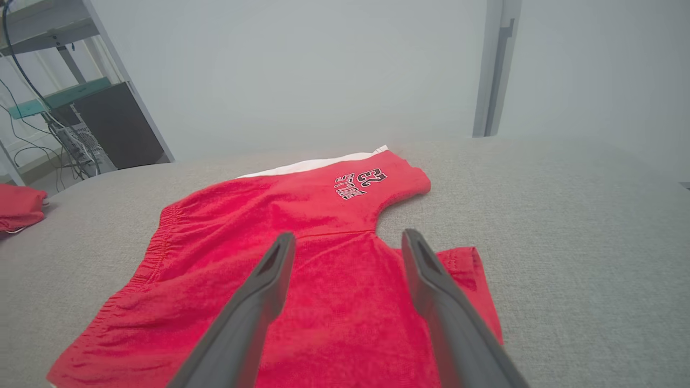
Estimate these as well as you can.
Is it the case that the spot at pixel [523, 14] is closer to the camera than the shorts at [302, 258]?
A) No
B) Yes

A) No

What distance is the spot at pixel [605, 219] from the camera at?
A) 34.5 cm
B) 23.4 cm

B) 23.4 cm

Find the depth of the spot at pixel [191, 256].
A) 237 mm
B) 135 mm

A) 237 mm

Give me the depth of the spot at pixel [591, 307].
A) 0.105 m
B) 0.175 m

B) 0.175 m

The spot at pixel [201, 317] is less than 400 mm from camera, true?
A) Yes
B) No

A) Yes

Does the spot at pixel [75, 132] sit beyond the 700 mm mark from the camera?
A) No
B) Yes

B) Yes

